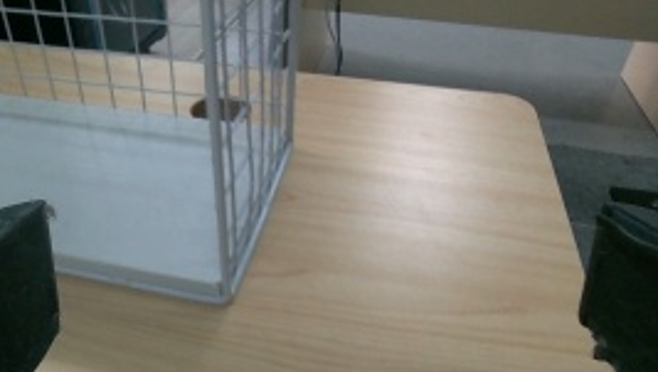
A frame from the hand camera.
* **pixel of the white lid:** Not in the image
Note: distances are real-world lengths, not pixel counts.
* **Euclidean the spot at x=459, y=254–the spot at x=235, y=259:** 12.8 cm
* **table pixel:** x=417, y=210
